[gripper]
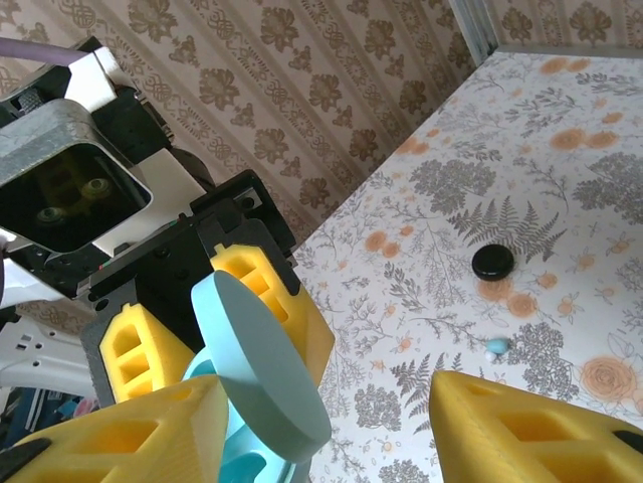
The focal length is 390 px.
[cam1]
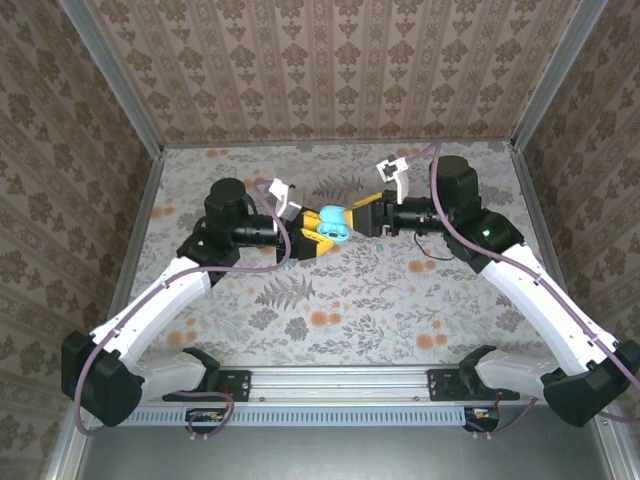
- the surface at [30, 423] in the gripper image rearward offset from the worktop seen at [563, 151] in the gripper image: 36.1 cm
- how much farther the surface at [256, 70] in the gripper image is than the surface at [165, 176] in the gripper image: 49.6 cm
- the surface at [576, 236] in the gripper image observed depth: 44.7 cm
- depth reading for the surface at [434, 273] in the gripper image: 53.6 cm
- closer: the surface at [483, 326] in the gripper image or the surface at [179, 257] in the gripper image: The surface at [179, 257] in the gripper image
